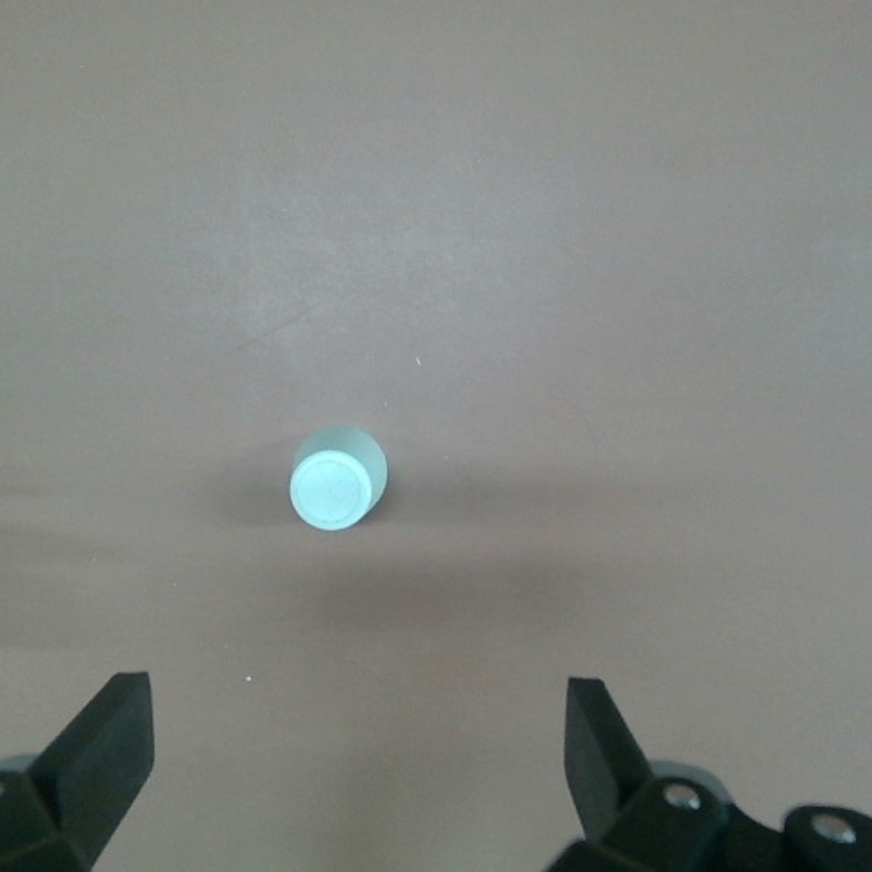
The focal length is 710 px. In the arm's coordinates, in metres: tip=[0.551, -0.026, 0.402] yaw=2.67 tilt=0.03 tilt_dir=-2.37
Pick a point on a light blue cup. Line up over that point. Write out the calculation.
Light blue cup: at (342, 467)
Spot straight below the gripper: (390, 470)
Gap right in the image ~ -0.031 m
Gap up in the image ~ 0.015 m
Image right, in the arm's axes = (cos(yaw), sin(yaw)) = (cos(2.67), sin(2.67)) = (-0.891, 0.454)
Image up, in the arm's axes = (-sin(yaw), cos(yaw)) = (-0.454, -0.891)
Move = gap right * image right + gap up * image up = -0.031 * (-0.891, 0.454) + 0.015 * (-0.454, -0.891) = (0.021, -0.027) m
New position = tip + move = (0.551, -0.026) + (0.021, -0.027) = (0.572, -0.053) m
Length of the move = sqrt(0.021**2 + (-0.027)**2) = 0.034 m
Lined up to begin with (within 0.02 m)? 0.034 >= 0.02, so no
